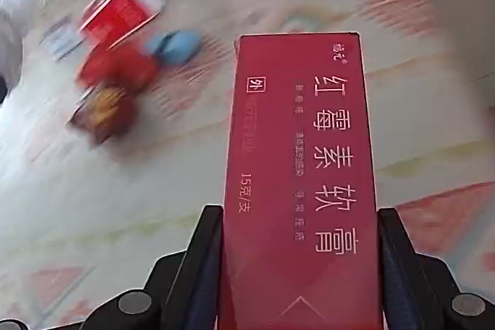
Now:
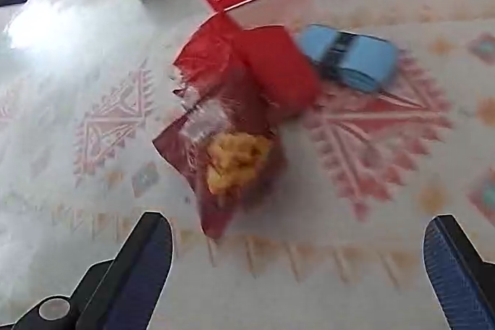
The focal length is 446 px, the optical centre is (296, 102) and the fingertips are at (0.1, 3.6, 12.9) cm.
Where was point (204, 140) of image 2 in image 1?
[88, 102]
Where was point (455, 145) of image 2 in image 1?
[229, 70]
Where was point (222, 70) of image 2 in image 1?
[102, 72]
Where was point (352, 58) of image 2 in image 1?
[170, 46]
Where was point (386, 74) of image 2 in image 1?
[192, 48]
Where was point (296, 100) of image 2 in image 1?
[143, 77]
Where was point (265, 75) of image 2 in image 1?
[124, 68]
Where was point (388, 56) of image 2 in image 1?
[193, 38]
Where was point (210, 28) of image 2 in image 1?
[95, 54]
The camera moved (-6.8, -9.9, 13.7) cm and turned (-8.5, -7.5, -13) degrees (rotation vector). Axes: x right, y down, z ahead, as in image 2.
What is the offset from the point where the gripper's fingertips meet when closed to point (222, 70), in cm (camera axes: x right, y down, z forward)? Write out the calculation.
Match in image 1: (102, 72)
Lens distortion: too large to triangulate
Estimated depth ≈ 24.9 cm
Right of the camera = (x - centre x) * depth / focal length = (222 - 296) * 24.9 / 446 = -4.1 cm
Down from the camera = (y - centre y) * depth / focal length = (70 - 102) * 24.9 / 446 = -1.8 cm
Offset = (right, down, depth) - fingertips = (-4.1, -1.8, 24.9) - (0.1, 3.6, 12.9) = (-4.2, -5.4, 12.0) cm
Between the fingers? no
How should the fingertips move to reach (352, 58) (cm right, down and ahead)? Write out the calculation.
Match in image 1: (170, 46)
Lens distortion: small
Without the rotation = (170, 46) rotated by (8.5, 7.5, 13) degrees = (251, -41)
Shift in x = 251 - 352 = -101 px
Pixels from centre = 251 - 296 = -45 px
Depth = (focal length * move right - pixels from centre * move ahead) / shift = (446 * (-6.8) - (-45) * 13.7) / (-101) = (-3032.8 - (-616.5)) / (-101) = -2416.3 / (-101) = 23.9 cm
Right of the camera = (x - centre x) * depth / focal length = (352 - 296) * 23.9 / 446 = 3.0 cm
Down from the camera = (y - centre y) * depth / focal length = (58 - 102) * 23.9 / 446 = -2.4 cm
Offset = (right, down, depth) - fingertips = (3.0, -2.4, 23.9) - (0.1, 3.6, 12.9) = (2.9, -6.0, 11.0) cm
Between the fingers? no
